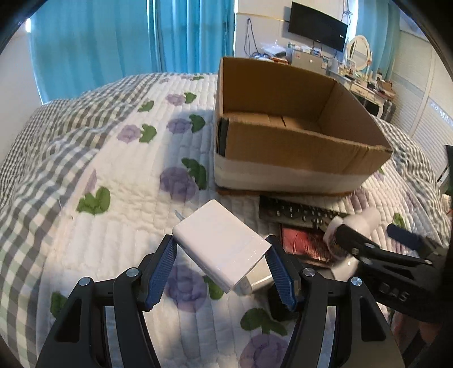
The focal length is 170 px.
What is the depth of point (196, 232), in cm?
10.3
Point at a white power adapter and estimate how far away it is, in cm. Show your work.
Pixel: (221, 243)
Opposite edges: (198, 266), (238, 218)
Apparent size = √((238 - 198)² + (266 - 218)²) = 62 px
Physical size ≈ 3.8 cm
Depth = focal length × physical size / apparent size = 170 × 3.8 / 62 = 10.4 cm
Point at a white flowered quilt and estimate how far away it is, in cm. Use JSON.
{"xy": [119, 198], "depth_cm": 15.4}
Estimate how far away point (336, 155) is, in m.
0.138
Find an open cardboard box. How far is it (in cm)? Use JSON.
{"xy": [286, 147], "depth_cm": 13.6}
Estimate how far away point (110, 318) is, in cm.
8.7
